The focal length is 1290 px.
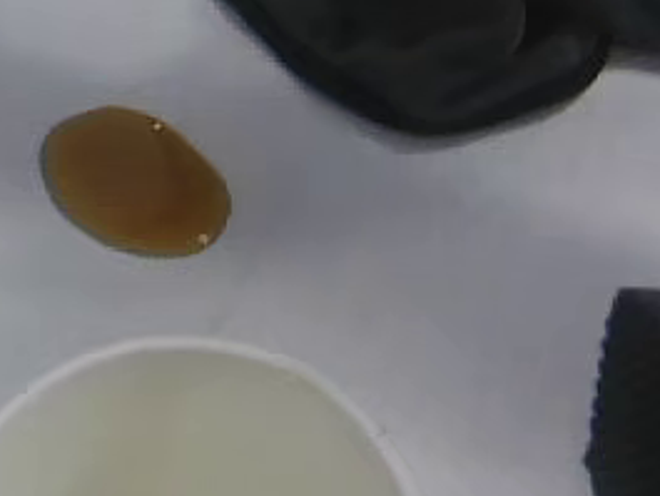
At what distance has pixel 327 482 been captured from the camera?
0.194 m

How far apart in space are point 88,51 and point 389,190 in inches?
3.60

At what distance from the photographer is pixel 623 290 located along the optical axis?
328mm

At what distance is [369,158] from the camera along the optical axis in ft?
1.106

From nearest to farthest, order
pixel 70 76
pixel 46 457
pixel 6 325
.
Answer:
pixel 46 457 < pixel 6 325 < pixel 70 76

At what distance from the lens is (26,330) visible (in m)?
0.277

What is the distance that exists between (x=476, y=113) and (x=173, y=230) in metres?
0.090

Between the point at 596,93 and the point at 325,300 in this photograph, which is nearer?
the point at 325,300

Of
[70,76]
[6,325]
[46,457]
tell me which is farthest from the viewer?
[70,76]

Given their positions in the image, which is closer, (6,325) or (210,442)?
(210,442)

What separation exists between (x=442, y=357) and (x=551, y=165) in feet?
0.252

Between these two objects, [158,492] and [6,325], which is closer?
[158,492]

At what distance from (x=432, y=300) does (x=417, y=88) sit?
0.061 meters

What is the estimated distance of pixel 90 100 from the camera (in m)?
0.332

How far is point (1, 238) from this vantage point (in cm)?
29.3

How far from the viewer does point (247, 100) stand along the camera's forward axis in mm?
344

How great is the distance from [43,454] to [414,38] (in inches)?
7.39

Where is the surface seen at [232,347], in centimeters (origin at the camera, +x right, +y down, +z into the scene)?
(-1.4, 1.5, 19.3)

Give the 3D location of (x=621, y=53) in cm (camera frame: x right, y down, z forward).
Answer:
(8.5, -5.8, 38.6)

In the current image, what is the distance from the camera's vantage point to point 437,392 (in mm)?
289

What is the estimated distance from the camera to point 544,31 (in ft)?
1.158

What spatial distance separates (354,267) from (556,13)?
0.097m

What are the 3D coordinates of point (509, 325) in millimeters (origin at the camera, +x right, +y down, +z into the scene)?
(41, 17, 307)
